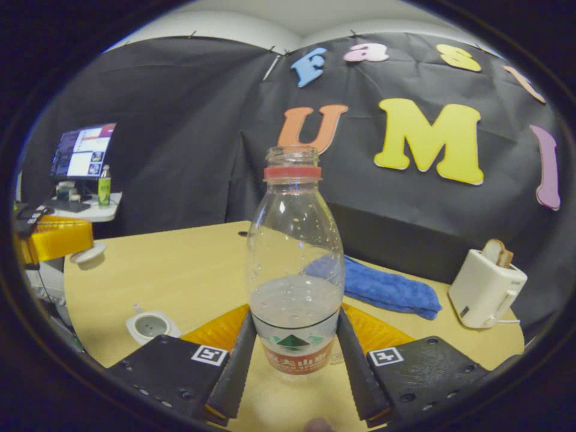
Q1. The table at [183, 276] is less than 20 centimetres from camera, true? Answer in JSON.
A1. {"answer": false}

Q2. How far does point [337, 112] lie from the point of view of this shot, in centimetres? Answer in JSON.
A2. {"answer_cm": 71.8}

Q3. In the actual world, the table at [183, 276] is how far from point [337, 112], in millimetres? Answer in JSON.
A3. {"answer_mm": 848}

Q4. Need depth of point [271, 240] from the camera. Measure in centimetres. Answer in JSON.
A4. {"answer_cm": 9.6}

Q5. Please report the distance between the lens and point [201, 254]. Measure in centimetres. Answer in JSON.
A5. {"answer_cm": 46.0}

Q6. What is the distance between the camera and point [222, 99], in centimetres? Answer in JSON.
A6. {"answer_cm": 86.8}

